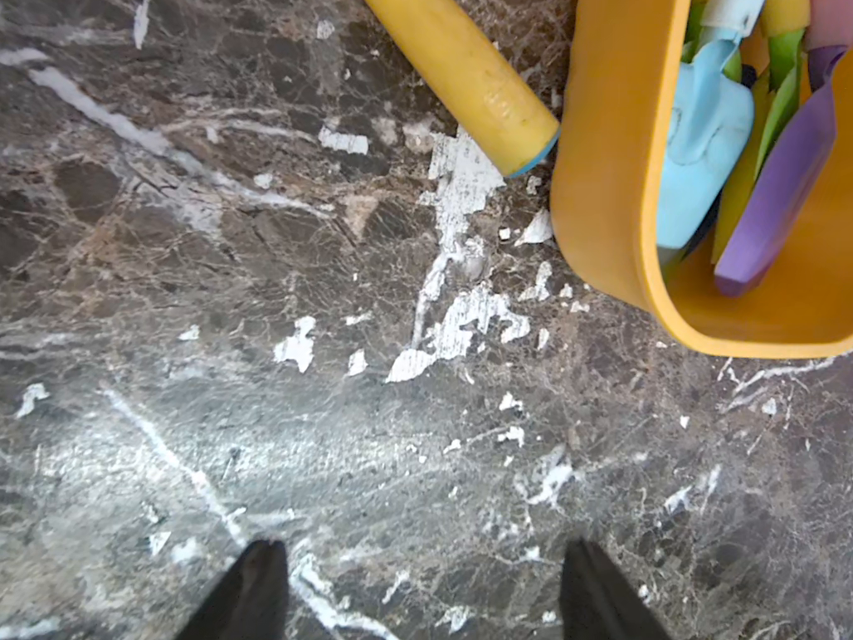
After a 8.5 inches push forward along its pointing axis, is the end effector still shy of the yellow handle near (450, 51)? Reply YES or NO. NO
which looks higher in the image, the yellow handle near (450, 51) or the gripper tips the yellow handle near (450, 51)
